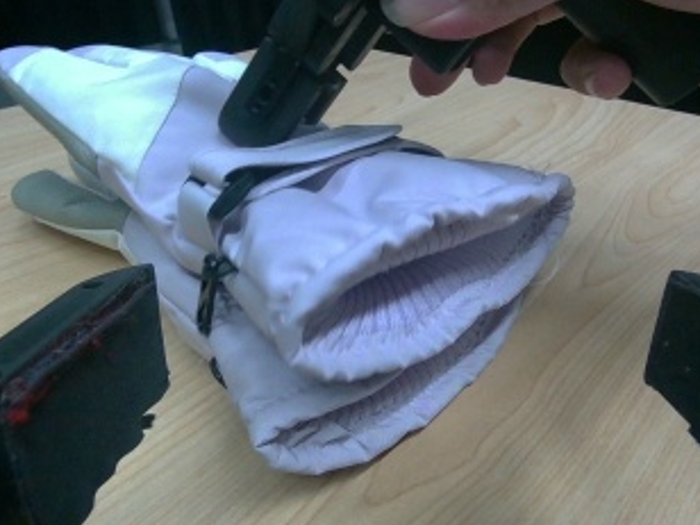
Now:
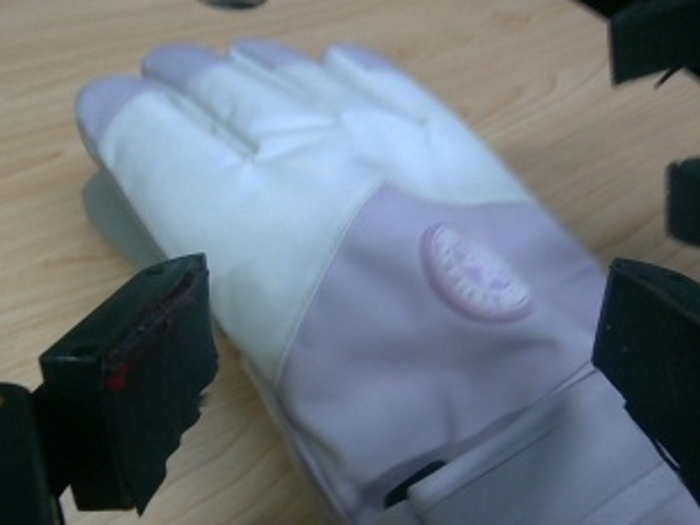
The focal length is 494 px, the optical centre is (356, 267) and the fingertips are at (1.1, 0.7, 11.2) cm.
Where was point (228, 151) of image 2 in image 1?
[106, 65]
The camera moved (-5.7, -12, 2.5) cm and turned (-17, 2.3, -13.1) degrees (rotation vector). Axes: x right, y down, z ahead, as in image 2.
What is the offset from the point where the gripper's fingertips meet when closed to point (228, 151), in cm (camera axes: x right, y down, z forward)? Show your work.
Same point in image 1: (106, 65)
Lens distortion: small
Without the rotation = (106, 65) rotated by (17, -2.3, 13.1) degrees = (107, -216)
Shift in y = -216 − 151 = -367 px
Pixels from centre = -216 − 267 = -483 px
Depth = (focal length × move down − pixels from centre × move ahead) / shift = (494 × (-12) − (-483) × 2.5) / (-367) = (-5928 − (-1207.5)) / (-367) = -4720.5 / (-367) = 12.9 cm
Right of the camera = (x − centre x) × depth / focal length = (228 − 356) × 12.9 / 494 = -3.3 cm
Down from the camera = (y − centre y) × depth / focal length = (151 − 267) × 12.9 / 494 = -3.0 cm
From the fingertips = (right, down, depth) − fingertips = (-3.3, -3.0, 12.9) − (1.1, 0.7, 11.2) = (-4.4, -3.7, 1.7) cm
Would closing now pinch that exact spot? no
